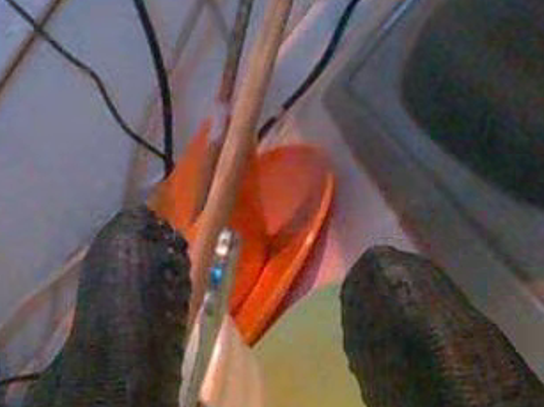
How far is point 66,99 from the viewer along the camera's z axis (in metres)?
0.53

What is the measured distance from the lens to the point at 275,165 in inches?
17.07

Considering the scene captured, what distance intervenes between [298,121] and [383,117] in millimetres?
117

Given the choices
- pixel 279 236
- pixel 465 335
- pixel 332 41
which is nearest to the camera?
pixel 465 335

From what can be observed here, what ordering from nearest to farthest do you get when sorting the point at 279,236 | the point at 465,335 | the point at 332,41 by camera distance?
the point at 465,335, the point at 279,236, the point at 332,41

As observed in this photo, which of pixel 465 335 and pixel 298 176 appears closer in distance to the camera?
pixel 465 335

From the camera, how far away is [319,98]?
507 mm

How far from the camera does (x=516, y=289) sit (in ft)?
0.69

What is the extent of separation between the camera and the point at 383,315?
87mm

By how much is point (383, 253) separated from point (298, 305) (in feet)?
0.63

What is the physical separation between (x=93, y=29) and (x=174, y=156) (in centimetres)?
11.2

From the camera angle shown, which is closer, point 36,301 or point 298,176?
point 298,176

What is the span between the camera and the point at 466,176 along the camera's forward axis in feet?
0.94

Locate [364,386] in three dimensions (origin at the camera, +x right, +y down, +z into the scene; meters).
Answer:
(0.012, 0.024, 0.094)

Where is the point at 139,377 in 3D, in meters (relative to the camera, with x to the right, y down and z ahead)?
(-0.013, 0.017, 0.068)

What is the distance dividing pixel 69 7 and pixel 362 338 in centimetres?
47.1

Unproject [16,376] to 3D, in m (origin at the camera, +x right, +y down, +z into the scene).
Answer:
(-0.229, 0.155, 0.612)

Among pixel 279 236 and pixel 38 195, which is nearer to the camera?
pixel 279 236

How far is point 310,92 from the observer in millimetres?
528

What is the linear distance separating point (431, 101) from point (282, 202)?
10.2cm

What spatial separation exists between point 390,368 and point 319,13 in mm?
481

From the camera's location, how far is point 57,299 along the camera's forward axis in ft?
1.96

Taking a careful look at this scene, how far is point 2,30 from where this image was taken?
513 millimetres
